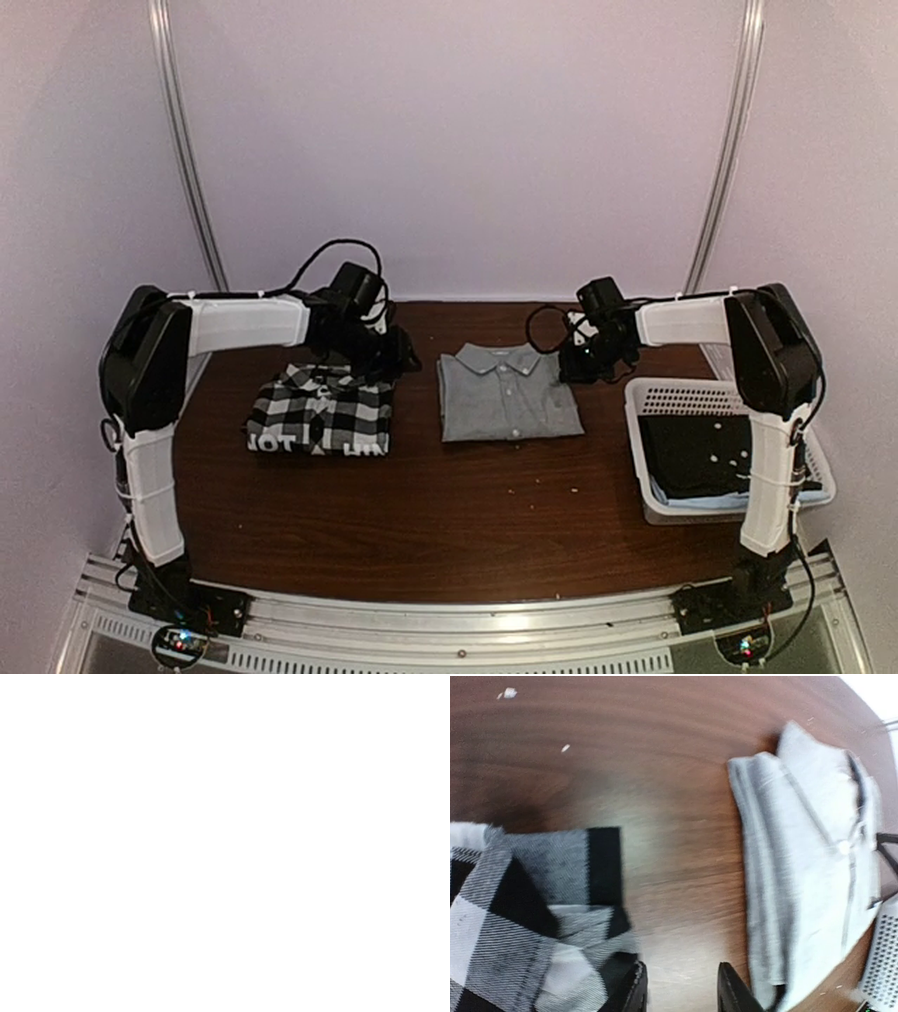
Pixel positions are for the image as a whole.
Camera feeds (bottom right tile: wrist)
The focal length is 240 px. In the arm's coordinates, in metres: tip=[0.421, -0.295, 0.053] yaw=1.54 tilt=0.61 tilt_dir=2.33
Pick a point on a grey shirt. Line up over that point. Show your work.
Grey shirt: pixel (807, 866)
Going straight down, the gripper lands at: (648, 938)
Offset right in the picture: about 0.105 m
Offset up in the picture: about 0.043 m
Picture right, in the arm's axes = (cos(yaw), sin(yaw)) = (cos(1.54), sin(1.54)) = (0.031, 1.000)
Picture up, in the arm's axes = (-sin(yaw), cos(yaw)) = (-1.000, 0.031)
Move = offset right * picture right + offset up * picture up = 0.105 * (0.031, 1.000) + 0.043 * (-1.000, 0.031) = (-0.040, 0.106) m
Goal = tip + move = (0.421, -0.295) + (-0.040, 0.106) = (0.381, -0.189) m
Length of the move = sqrt((-0.040)^2 + 0.106^2) = 0.113 m
Lined up before moving (within 0.02 m)? 0.113 >= 0.02, so no
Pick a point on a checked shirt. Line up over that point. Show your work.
Checked shirt: pixel (513, 921)
Going straight down, the gripper lands at: (648, 938)
Offset right in the picture: about -0.066 m
Offset up in the picture: about 0.027 m
Picture right, in the arm's axes = (cos(yaw), sin(yaw)) = (cos(1.54), sin(1.54)) = (0.031, 1.000)
Picture up, in the arm's axes = (-sin(yaw), cos(yaw)) = (-1.000, 0.031)
Move = offset right * picture right + offset up * picture up = -0.066 * (0.031, 1.000) + 0.027 * (-1.000, 0.031) = (-0.029, -0.065) m
Goal = tip + move = (0.421, -0.295) + (-0.029, -0.065) = (0.392, -0.360) m
Length of the move = sqrt((-0.029)^2 + (-0.065)^2) = 0.071 m
Lined up before moving (within 0.02 m)? 0.071 >= 0.02, so no
